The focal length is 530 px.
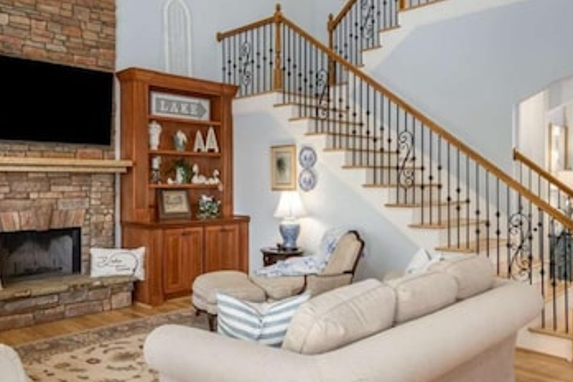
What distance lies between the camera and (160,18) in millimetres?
6461

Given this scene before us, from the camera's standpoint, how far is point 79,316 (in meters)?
5.21

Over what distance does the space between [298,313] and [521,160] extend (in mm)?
4054

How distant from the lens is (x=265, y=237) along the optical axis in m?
6.56

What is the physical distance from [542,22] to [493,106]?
0.89m

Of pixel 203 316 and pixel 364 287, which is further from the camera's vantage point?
pixel 203 316

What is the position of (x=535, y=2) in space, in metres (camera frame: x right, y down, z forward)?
(2.38, -1.81, 5.29)

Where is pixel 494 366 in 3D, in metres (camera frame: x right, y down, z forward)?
(1.12, 0.95, 3.03)

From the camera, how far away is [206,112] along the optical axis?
6678 mm

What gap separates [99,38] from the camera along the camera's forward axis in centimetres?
584

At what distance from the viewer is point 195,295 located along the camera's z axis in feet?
15.0

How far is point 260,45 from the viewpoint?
7.31m

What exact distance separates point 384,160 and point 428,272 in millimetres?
3815

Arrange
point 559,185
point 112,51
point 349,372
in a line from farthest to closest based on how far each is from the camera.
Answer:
point 112,51
point 559,185
point 349,372

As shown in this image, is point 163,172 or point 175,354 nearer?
point 175,354

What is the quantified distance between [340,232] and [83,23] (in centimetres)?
357

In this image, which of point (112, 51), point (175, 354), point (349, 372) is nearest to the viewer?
point (349, 372)

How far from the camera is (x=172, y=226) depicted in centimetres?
582

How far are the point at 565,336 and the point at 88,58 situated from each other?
520 centimetres

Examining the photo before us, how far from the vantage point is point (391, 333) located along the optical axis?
2.13 m

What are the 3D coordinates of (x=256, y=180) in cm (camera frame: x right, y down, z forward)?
(-39, -13, 660)

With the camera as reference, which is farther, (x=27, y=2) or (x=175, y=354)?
(x=27, y=2)

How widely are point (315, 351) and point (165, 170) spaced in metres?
4.79
